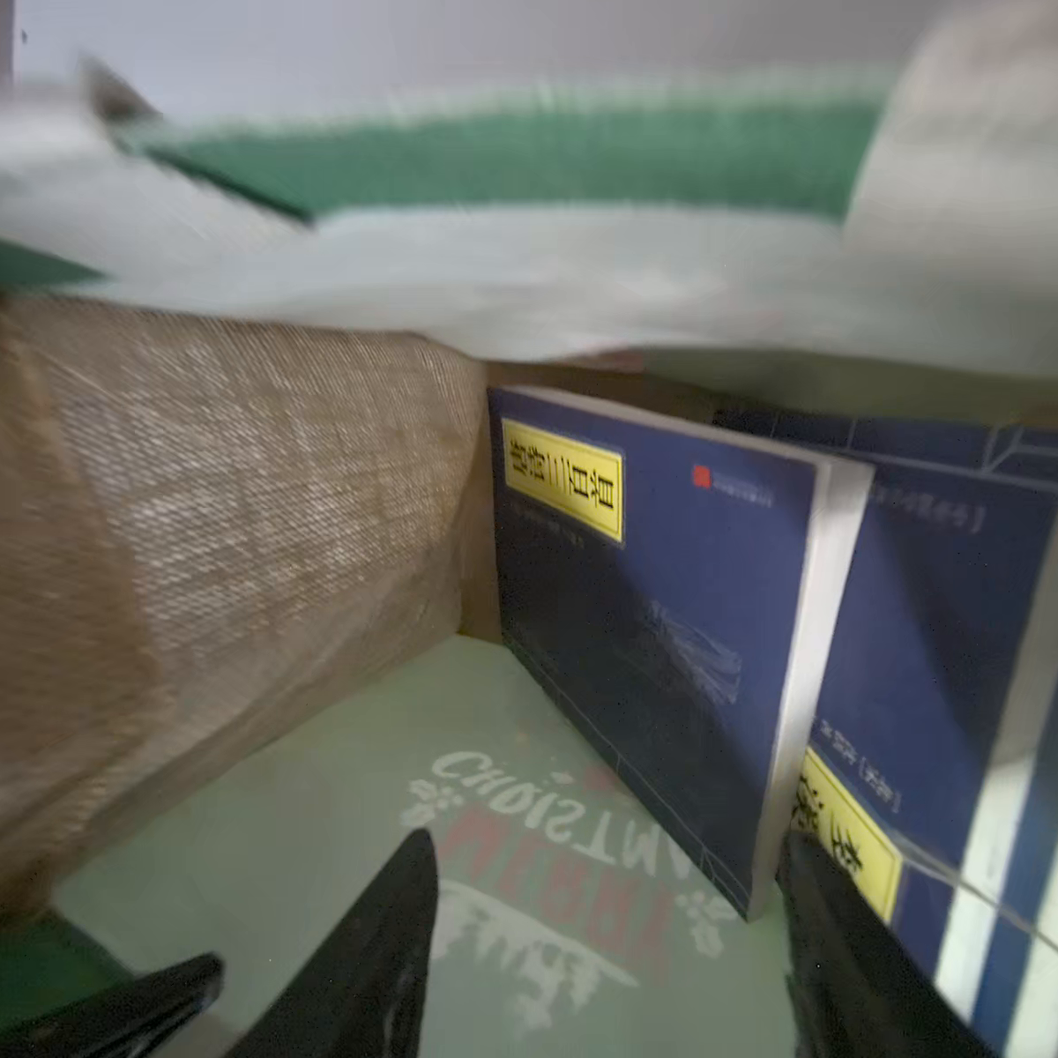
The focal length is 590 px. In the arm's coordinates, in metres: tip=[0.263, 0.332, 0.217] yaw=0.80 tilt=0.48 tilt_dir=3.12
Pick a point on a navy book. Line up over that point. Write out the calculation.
Navy book: at (676, 534)
Spot straight below the gripper: (712, 668)
Error right in the image ≈ -0.014 m
Error up in the image ≈ 0.037 m
Image right, in the arm's axes = (cos(yaw), sin(yaw)) = (cos(0.80), sin(0.80)) = (0.697, 0.717)
Image up, in the arm's axes = (-sin(yaw), cos(yaw)) = (-0.717, 0.697)
Move = error right × image right + error up × image up = -0.014 × (0.697, 0.717) + 0.037 × (-0.717, 0.697) = (-0.036, 0.016) m
Target = tip + move = (0.263, 0.332) + (-0.036, 0.016) = (0.227, 0.348) m
Length of the move = √((-0.036)² + 0.016²) = 0.039 m
Lined up already (within 0.02 m)? 0.039 ≥ 0.02, so no
